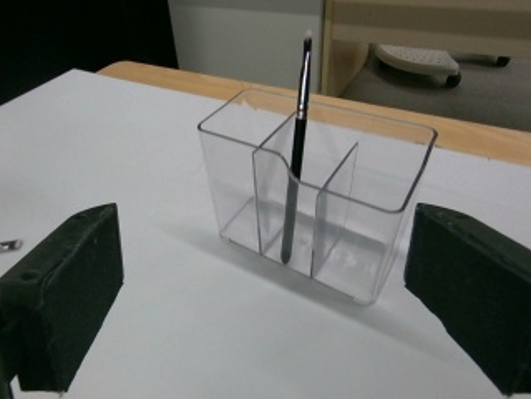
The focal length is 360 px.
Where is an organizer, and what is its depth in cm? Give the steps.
Pixel: (367, 150)
Endpoints: (202, 151), (405, 218)
Span in the image = √((405 − 202)² + (218 − 151)²) = 214 px
Real span ≈ 12.6 cm
Distance = focal length × real span ÷ span in the image = 360 × 12.6 ÷ 214 = 21.2 cm
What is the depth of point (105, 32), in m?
1.505
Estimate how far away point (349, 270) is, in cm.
22.1
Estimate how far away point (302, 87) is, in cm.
22.7
